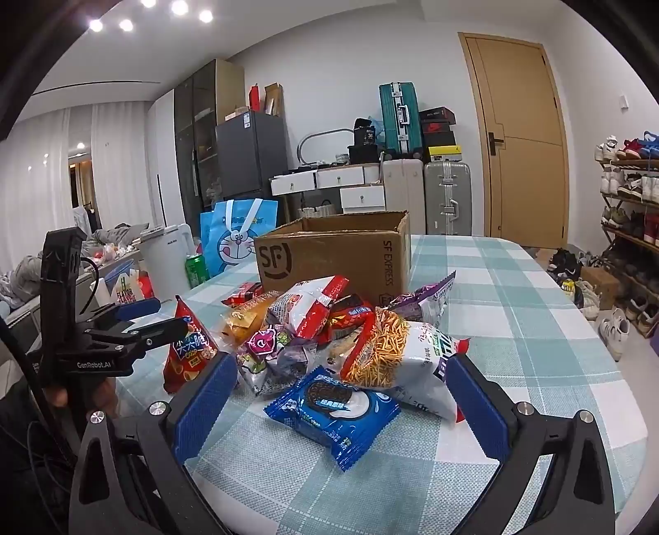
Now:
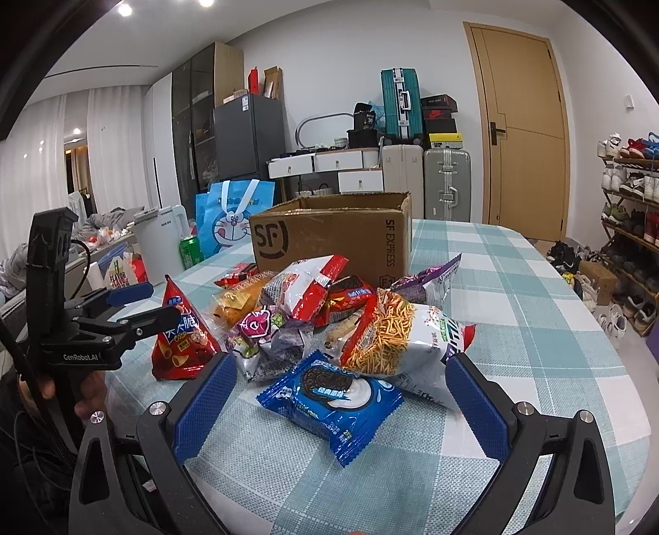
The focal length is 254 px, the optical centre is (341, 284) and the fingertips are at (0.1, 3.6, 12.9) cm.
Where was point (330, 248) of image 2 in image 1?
[331, 269]
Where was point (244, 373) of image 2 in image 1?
[252, 388]
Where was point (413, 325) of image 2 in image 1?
[407, 341]
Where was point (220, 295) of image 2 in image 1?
[227, 314]
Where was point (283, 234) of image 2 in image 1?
[287, 255]
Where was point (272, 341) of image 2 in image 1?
[278, 358]
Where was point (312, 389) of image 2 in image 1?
[315, 401]
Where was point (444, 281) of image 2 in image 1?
[439, 298]
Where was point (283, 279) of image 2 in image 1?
[287, 300]
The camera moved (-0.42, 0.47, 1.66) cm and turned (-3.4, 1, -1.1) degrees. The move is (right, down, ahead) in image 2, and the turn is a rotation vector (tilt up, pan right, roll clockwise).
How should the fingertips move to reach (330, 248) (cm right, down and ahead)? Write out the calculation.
Same point in image 1: (331, 269)
Lens distortion: small
With the camera's turn undone = (331, 269) rotated by (3.4, -1, 1.1) degrees = (327, 254)
Parallax in y = 254 − 248 = 6 px, too small to triangulate
Depth by eye ≈ 31.4 cm
Right of the camera = (x − centre x) × depth ÷ focal length = (330 − 341) × 31.4 ÷ 254 = -1.4 cm
Down from the camera = (y − centre y) × depth ÷ focal length = (248 − 284) × 31.4 ÷ 254 = -4.5 cm
From the fingertips = (right, down, depth) − fingertips = (-1.4, -4.5, 31.4) − (0.1, 3.6, 12.9) = (-1.5, -8.1, 18.5) cm
If I closed now, would that point be between the fingertips? no
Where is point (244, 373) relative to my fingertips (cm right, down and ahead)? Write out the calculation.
Same point in image 1: (252, 388)
Lens distortion: too large to triangulate
Depth by eye ≈ 18.2 cm
Right of the camera ≈ -7.7 cm
Down from the camera ≈ 7.1 cm
From the fingertips = (right, down, depth) − fingertips = (-7.7, 7.1, 18.2) − (0.1, 3.6, 12.9) = (-7.8, 3.5, 5.3) cm
If I closed now, would that point be between the fingertips? no
